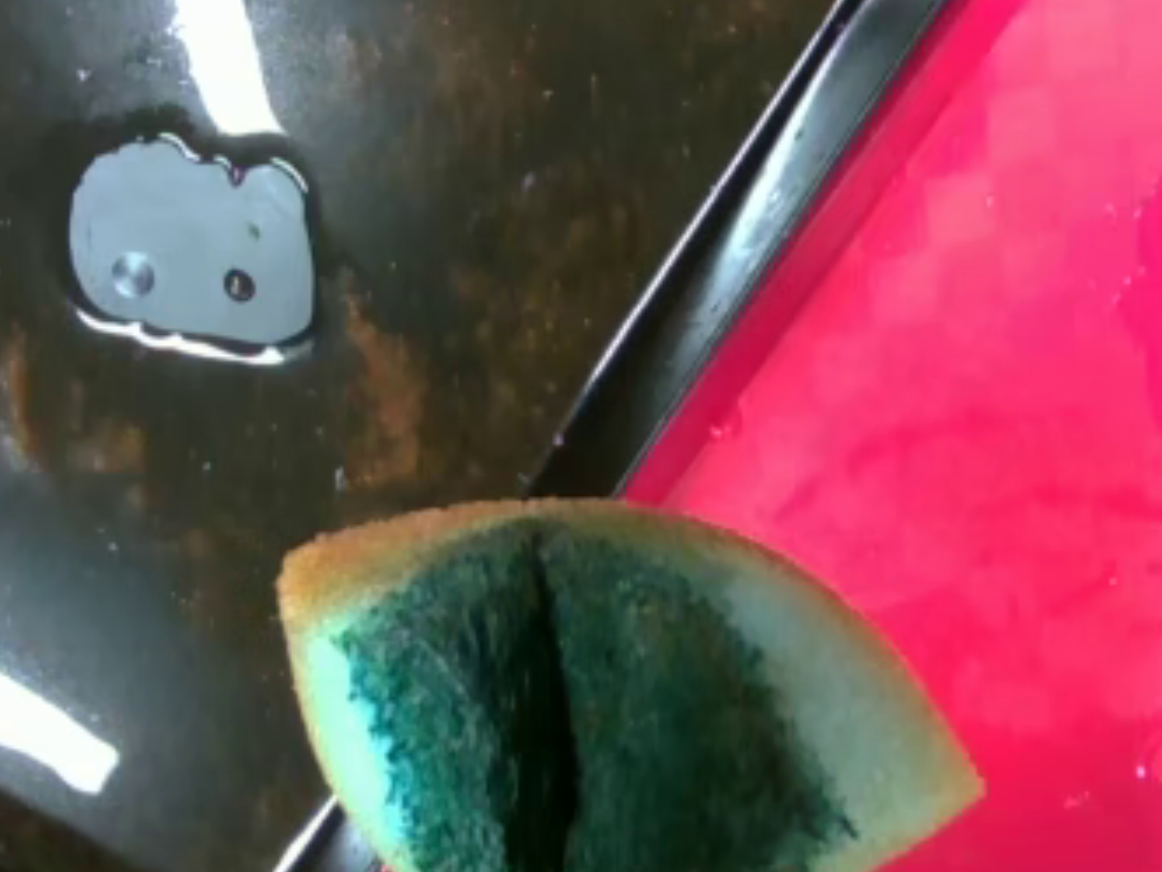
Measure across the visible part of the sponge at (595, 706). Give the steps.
True size ≈ 3.4 cm
Edges: (393, 867), (782, 558)
Size in the image = √((782 − 393)² + (867 − 558)²) = 497 px
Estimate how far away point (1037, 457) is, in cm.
22.1
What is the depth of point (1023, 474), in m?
0.221
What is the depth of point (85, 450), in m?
0.219
